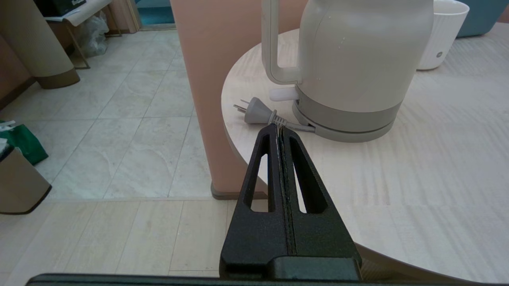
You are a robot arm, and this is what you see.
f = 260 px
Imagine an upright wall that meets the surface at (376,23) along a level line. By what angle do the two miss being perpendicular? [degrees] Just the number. 76
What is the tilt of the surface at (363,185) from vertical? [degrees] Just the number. 90
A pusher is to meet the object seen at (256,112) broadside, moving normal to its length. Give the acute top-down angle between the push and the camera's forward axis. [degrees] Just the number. 8
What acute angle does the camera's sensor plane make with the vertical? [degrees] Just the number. 44
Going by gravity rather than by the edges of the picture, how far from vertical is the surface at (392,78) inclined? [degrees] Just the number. 3
